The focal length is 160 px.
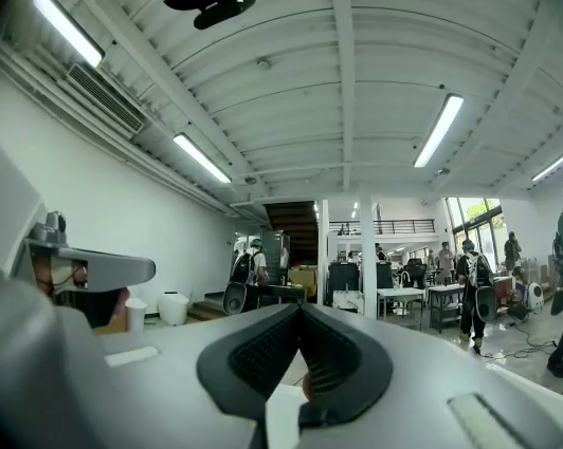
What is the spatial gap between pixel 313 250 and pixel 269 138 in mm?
3073

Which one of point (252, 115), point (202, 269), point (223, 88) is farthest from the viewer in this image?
point (202, 269)

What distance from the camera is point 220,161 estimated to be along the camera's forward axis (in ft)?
8.486

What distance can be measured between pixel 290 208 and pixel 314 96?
261.6 centimetres

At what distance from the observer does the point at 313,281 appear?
8.655 feet

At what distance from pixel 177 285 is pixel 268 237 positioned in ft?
7.003

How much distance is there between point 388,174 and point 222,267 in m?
4.465

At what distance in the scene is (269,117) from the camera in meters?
1.717

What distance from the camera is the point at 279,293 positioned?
239.3 cm

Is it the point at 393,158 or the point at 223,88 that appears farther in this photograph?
the point at 393,158

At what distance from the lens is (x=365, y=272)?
238.6 centimetres

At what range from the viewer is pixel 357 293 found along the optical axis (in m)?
2.098

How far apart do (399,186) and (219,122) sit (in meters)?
3.222

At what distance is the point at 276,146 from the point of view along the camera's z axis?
2.190 meters

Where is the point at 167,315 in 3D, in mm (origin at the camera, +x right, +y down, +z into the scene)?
(-1935, 1494, 2196)

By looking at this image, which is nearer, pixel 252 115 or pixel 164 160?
pixel 252 115

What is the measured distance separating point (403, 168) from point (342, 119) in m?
1.525

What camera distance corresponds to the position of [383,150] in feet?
6.292

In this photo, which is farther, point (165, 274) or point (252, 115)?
point (165, 274)

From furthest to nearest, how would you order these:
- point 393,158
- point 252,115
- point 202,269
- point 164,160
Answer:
point 202,269 > point 164,160 > point 393,158 > point 252,115

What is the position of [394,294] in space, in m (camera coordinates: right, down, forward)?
(1.721, 1.101, 1.982)

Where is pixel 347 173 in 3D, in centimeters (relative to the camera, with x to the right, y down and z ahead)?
(104.5, -82.2, 233.8)

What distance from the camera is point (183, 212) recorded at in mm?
3111
